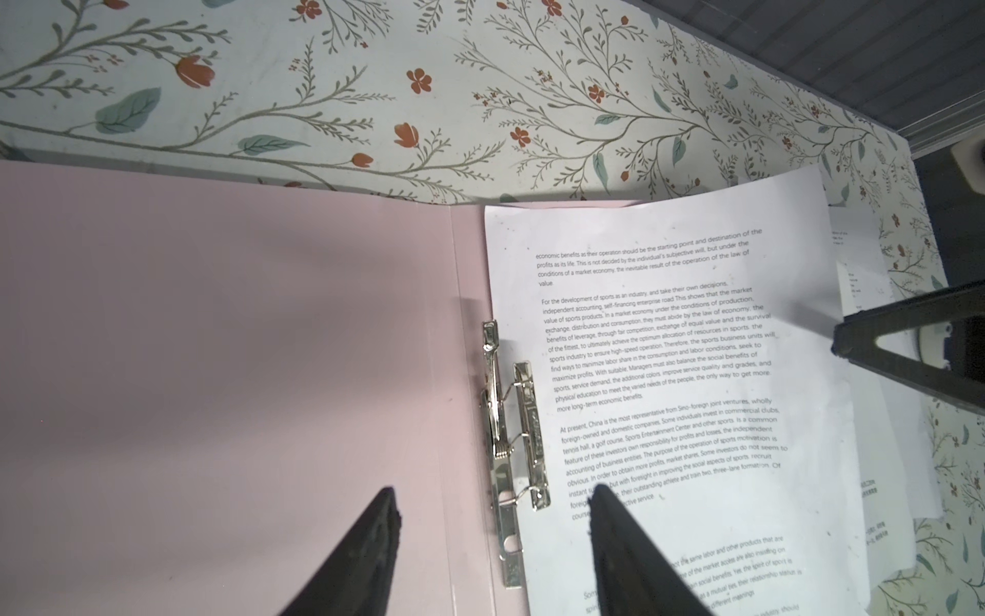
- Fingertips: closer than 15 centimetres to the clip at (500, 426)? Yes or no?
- yes
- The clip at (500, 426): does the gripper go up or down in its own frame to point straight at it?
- down
